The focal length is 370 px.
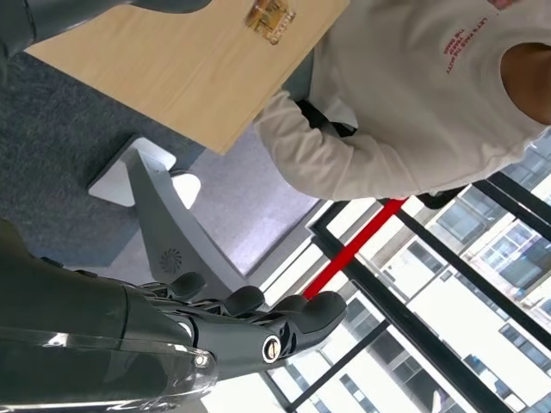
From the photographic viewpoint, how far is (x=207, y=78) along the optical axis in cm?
50.9

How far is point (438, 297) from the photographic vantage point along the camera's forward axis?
309.3 cm

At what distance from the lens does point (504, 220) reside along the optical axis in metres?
2.96

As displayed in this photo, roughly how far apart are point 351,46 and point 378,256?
2746 millimetres

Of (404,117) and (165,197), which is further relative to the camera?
(165,197)

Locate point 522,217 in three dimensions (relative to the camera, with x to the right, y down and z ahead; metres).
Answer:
(1.749, 0.078, 2.786)

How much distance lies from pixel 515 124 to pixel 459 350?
8.983 ft

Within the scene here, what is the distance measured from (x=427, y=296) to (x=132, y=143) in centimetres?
266.4

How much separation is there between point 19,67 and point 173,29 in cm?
85.4

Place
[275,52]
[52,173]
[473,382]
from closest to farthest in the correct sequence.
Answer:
[275,52], [52,173], [473,382]

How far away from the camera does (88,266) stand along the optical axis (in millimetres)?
1851

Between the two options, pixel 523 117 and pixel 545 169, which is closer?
pixel 523 117

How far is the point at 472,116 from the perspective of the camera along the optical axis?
0.73 meters

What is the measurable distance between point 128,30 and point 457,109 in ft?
2.02

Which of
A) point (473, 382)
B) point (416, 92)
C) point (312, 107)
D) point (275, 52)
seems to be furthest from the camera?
point (473, 382)

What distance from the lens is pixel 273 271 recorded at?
347.9 cm

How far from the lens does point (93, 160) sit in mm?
1401

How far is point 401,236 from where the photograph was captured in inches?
129.98

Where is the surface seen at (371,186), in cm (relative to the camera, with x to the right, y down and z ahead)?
(19.8, -4.2, 79.5)

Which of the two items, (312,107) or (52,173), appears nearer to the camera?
(312,107)

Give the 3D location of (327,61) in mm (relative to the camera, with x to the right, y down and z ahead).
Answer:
(118, -335, 872)

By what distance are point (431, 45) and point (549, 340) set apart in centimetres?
274.3

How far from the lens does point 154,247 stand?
1317mm
